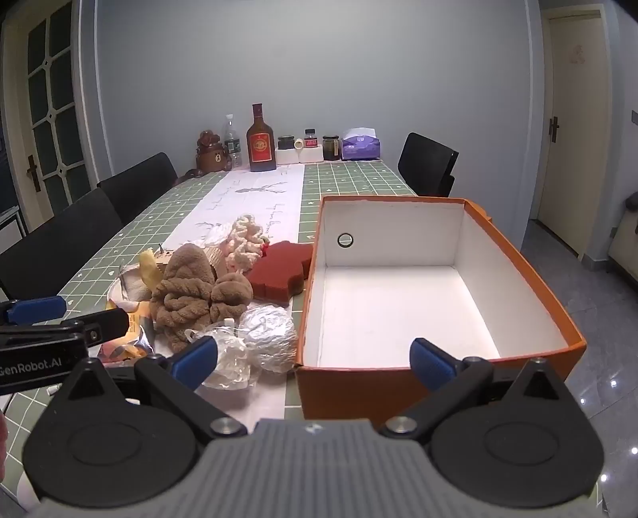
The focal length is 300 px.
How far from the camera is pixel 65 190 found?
4.219ft

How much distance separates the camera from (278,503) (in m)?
0.04

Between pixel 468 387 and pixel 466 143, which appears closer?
pixel 468 387

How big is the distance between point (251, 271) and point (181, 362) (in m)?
0.32

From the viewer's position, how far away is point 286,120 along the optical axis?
3.608 ft

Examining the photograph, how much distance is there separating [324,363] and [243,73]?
115.2 cm

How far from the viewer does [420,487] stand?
0.127 feet

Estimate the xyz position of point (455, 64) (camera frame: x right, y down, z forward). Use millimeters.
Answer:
(603, -878, 951)

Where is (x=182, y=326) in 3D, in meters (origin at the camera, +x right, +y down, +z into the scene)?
(-0.154, 0.067, 0.321)

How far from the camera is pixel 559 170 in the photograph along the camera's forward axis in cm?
187.0

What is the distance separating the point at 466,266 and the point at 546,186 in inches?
105.59

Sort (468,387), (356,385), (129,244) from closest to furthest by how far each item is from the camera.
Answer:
(468,387)
(356,385)
(129,244)

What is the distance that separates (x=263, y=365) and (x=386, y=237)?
0.26m

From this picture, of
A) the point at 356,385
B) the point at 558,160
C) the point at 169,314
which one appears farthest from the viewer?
the point at 558,160

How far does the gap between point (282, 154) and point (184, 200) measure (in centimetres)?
44.8

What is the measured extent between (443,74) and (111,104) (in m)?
1.49

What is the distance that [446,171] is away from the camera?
0.67 metres

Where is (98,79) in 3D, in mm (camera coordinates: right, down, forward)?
(-1019, -893, 900)

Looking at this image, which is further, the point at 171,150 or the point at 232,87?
the point at 171,150

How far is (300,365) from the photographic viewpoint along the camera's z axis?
16.5 centimetres

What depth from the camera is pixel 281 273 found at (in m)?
0.40

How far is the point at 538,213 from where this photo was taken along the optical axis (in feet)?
7.43
